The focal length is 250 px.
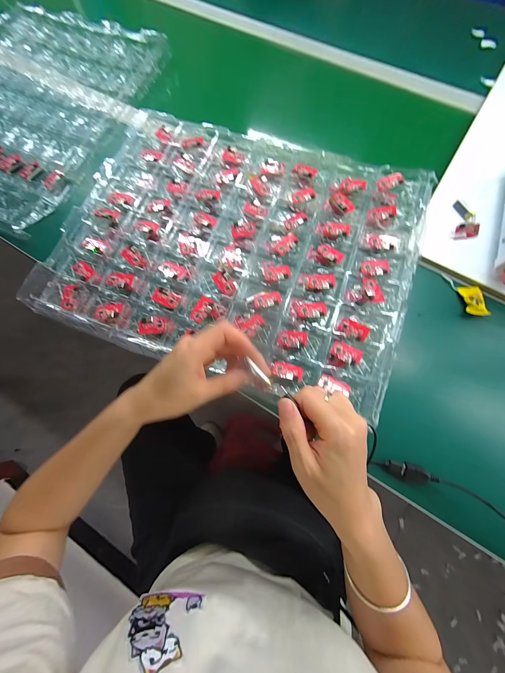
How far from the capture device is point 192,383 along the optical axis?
0.21 metres

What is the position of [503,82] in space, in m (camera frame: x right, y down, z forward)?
(0.494, -0.499, 0.482)

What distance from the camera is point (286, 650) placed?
0.628 ft

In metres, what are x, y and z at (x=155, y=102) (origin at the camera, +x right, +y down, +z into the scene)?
(-0.198, -0.478, 0.501)

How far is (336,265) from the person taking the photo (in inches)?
13.50

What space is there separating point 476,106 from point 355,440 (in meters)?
0.65

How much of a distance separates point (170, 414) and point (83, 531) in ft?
3.45

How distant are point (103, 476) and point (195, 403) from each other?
160 mm

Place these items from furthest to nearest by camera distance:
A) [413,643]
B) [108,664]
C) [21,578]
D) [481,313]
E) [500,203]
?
1. [500,203]
2. [481,313]
3. [413,643]
4. [21,578]
5. [108,664]

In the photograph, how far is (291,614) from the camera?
0.733 ft

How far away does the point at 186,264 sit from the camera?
36.0cm

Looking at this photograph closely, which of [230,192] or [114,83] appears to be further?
[114,83]

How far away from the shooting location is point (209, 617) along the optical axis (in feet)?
0.67

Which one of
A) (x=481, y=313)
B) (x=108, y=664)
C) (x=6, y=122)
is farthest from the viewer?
(x=6, y=122)

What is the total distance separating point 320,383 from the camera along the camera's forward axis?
0.29 meters

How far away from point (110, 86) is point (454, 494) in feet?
2.75

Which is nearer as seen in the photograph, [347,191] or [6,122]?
[347,191]

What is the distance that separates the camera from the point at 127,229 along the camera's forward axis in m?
0.37

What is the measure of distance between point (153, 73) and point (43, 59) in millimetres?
228

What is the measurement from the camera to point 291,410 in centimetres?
18.8

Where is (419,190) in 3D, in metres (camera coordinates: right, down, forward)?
(0.241, -0.209, 0.352)

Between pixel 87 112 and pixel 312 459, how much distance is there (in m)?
0.66

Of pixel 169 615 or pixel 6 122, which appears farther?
pixel 6 122
